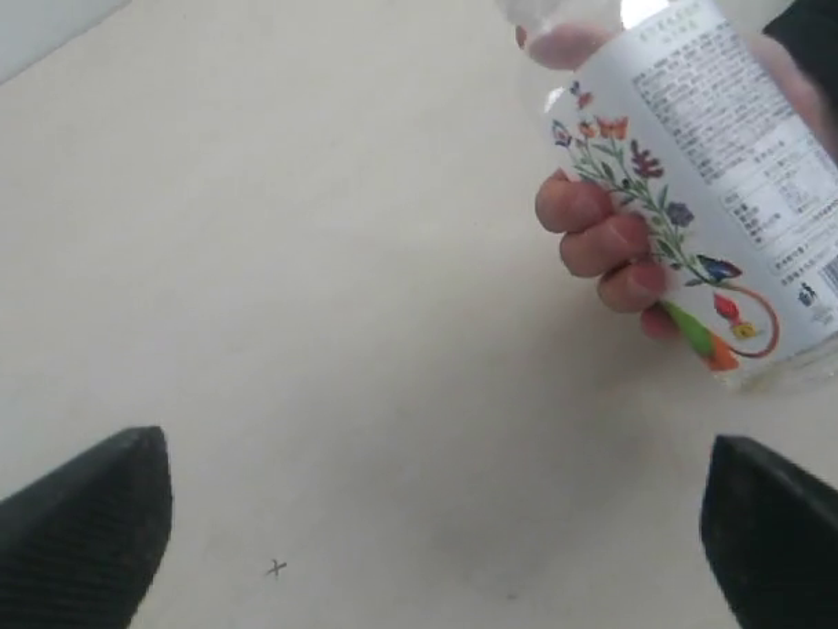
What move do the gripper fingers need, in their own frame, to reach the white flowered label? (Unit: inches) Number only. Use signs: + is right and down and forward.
(3.2, -1.4, 3.7)
